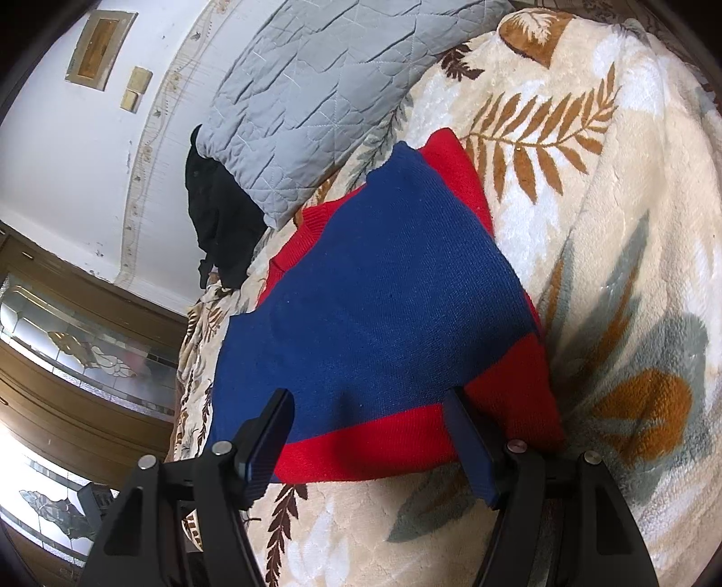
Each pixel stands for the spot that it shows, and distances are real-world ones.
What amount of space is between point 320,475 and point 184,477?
0.114m

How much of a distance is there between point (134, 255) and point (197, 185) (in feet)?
2.562

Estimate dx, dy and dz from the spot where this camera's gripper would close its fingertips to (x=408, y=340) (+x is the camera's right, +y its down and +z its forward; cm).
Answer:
(2.0, -2.5, 0.9)

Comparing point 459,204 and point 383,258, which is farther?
point 383,258

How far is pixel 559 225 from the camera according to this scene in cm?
10.9

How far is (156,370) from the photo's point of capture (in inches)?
44.07

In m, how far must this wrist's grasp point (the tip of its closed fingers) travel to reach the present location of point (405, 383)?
0.019

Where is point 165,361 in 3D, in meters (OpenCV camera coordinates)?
(-1.064, 0.230, 1.180)

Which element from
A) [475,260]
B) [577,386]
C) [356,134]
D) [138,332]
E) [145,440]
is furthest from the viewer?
[138,332]

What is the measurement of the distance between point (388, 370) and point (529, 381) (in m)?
0.074

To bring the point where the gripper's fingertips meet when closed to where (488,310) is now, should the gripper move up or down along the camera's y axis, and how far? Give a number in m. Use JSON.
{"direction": "up", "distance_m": 0.039}

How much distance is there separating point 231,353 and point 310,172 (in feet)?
0.952

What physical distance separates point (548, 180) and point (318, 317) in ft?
0.611

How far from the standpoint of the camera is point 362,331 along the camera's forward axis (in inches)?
6.59

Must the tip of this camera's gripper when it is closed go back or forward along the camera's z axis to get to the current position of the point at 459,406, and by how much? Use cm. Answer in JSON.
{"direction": "back", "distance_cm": 3.5}

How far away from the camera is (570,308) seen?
0.090m

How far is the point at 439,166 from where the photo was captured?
17.3 centimetres

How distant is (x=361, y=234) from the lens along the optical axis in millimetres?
210

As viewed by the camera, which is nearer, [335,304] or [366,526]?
[366,526]

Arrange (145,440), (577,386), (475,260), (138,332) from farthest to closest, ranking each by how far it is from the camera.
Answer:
(138,332) → (145,440) → (475,260) → (577,386)

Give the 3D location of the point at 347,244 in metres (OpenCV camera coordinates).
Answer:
(-0.015, -0.061, 0.223)

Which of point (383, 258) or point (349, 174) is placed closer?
point (383, 258)

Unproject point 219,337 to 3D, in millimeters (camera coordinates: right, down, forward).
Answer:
(-353, 47, 602)

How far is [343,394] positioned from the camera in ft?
0.532

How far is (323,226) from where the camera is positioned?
303 millimetres

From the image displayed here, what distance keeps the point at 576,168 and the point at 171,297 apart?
1.702m

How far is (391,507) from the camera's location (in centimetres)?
12.3
